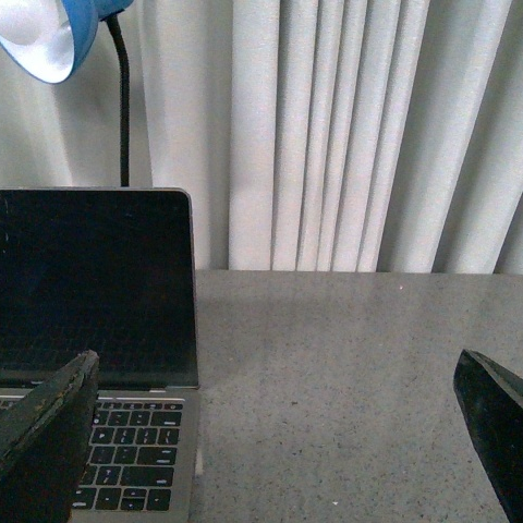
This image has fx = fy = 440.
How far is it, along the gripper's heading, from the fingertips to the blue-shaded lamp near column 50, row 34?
32.2 cm
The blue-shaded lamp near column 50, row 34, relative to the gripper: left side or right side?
left
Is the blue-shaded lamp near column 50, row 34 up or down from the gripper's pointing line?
up
